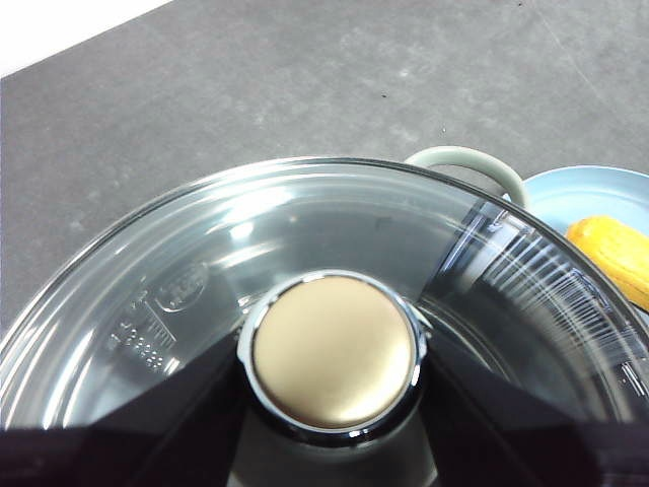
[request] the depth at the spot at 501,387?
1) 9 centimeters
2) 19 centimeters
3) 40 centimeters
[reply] 1
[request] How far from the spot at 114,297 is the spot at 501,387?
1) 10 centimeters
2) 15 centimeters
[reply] 2
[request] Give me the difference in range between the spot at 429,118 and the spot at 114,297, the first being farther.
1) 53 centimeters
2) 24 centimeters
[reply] 2
